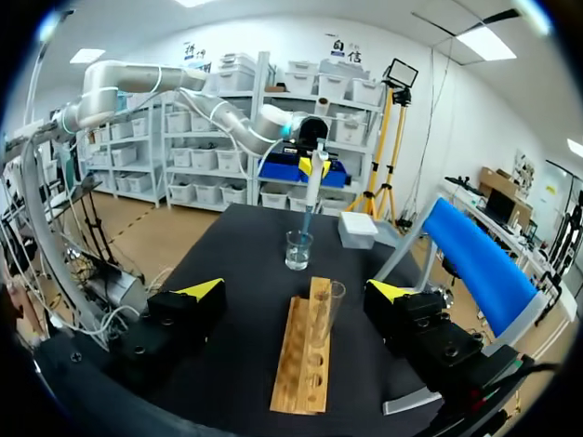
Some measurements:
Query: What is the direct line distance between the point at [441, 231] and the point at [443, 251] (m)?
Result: My estimate is 0.037 m.
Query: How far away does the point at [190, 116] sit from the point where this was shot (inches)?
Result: Close to 69.5 in.
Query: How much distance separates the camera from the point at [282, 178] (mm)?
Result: It's roughly 1846 mm from the lens.
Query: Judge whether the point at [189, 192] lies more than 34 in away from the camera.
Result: Yes.
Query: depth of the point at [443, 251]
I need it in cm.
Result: I'd estimate 24.1 cm.
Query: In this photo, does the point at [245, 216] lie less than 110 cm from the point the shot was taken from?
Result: Yes.
